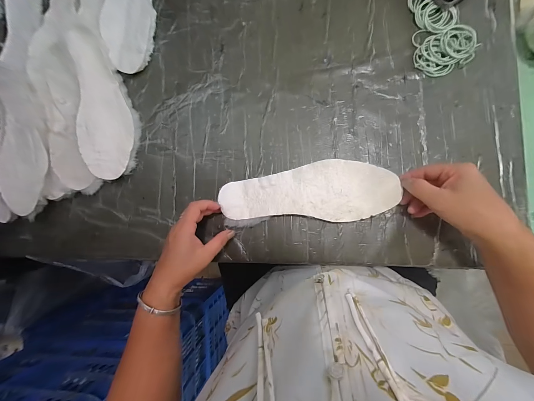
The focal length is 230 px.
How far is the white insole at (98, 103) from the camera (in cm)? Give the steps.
Edges: (90, 31), (106, 180)
True span ≈ 27.0 cm
Span in the image = √((106 − 90)² + (180 − 31)²) = 150 px
Depth = focal length × true span / span in the image = 230 × 27.0 / 150 = 41.4 cm
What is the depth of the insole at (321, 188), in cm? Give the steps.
Edges: (218, 194), (403, 188)
True span ≈ 28.6 cm
Span in the image = √((403 − 218)² + (194 − 188)²) = 185 px
Depth = focal length × true span / span in the image = 230 × 28.6 / 185 = 35.6 cm
